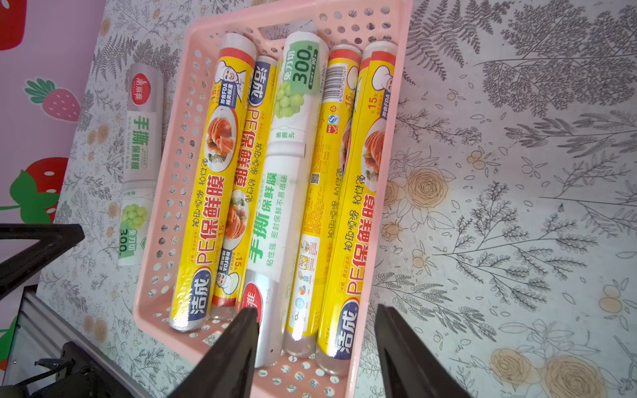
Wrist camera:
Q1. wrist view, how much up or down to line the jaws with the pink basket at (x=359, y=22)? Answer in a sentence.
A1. That's 13.1 cm up, gripper frame.

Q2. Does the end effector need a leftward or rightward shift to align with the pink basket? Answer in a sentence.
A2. I'm going with right.

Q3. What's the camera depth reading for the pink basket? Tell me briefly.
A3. 21.7 cm, roughly.

